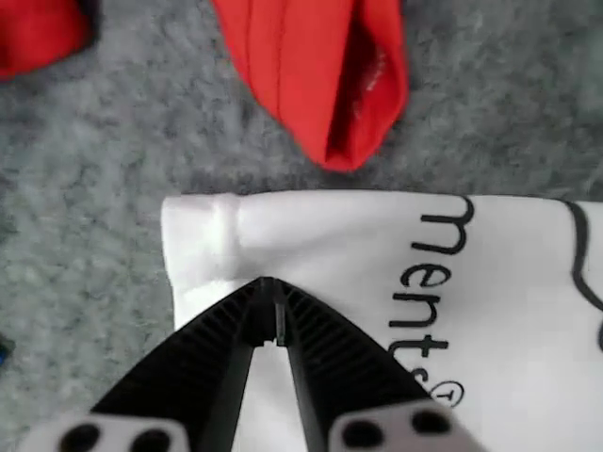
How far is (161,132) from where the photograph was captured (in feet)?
0.344

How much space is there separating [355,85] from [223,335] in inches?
2.53

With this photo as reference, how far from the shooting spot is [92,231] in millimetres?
114

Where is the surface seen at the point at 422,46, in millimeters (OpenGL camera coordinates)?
(30, 40, -98)

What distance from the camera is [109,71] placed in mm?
101

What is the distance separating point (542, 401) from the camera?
0.424ft

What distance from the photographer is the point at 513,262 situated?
0.371ft

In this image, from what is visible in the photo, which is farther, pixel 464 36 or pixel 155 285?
pixel 155 285

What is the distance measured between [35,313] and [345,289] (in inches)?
3.48

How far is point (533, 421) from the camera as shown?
13.2 cm

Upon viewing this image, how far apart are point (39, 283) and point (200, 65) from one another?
0.247 ft

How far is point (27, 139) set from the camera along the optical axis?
0.349 feet

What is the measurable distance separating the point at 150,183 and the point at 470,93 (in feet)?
0.267

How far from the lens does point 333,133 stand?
0.313 feet

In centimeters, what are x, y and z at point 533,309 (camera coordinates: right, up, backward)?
(6.7, -2.4, -11.8)

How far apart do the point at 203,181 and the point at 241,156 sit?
0.012m

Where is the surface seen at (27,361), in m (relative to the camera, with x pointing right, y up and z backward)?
(-0.078, -0.042, -0.128)

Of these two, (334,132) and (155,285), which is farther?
(155,285)

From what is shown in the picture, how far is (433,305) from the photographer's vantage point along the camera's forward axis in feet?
0.387

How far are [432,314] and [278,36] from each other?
0.083 metres
